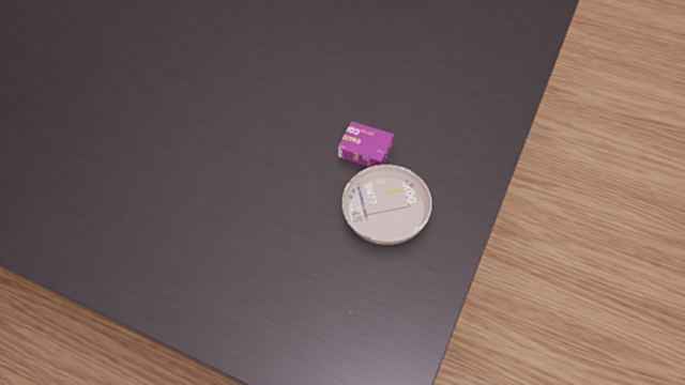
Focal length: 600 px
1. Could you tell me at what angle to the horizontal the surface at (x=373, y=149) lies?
0°
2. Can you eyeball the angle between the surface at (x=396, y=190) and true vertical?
90°
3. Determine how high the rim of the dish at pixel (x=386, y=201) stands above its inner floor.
2.5 cm
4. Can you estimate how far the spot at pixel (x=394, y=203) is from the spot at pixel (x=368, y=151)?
9.4 cm
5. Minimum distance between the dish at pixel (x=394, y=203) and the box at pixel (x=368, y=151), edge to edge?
0.8 cm
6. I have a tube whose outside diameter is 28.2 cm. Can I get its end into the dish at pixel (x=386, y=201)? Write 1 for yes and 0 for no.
0
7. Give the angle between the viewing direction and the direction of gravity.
32°
